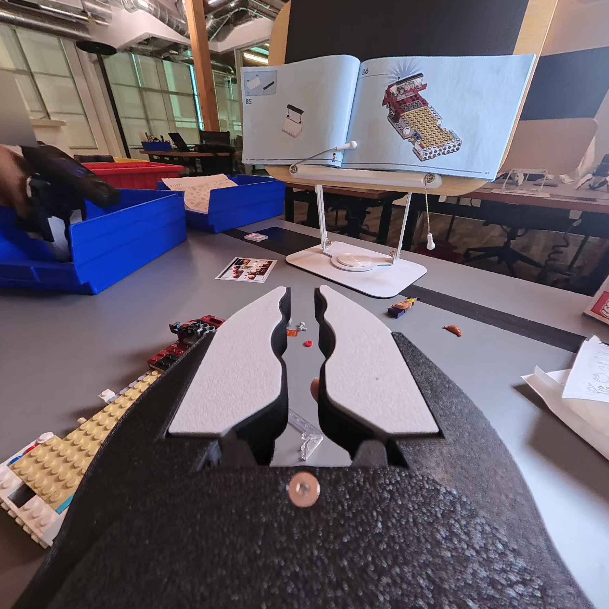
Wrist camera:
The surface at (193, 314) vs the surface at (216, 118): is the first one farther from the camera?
no

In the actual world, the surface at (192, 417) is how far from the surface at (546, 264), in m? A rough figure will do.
3.1 meters

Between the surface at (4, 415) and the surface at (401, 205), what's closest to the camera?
the surface at (4, 415)

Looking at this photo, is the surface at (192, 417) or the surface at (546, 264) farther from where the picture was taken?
the surface at (546, 264)

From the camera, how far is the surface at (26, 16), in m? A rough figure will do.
4.3 meters

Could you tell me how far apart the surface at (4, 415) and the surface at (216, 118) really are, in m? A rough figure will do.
4.9 meters

